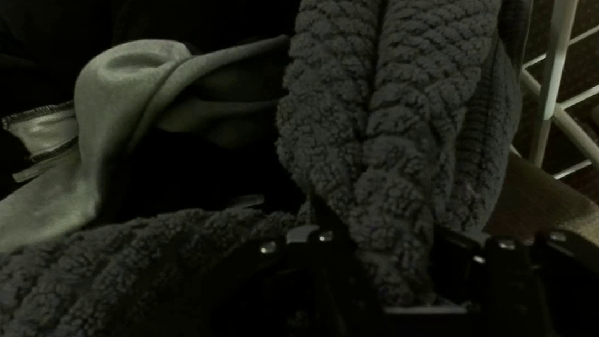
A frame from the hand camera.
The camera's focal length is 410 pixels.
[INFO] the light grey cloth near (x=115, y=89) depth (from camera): 24.6 centimeters
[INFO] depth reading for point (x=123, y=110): 24.8 centimeters
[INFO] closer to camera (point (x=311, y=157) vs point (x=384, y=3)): Point (x=311, y=157)
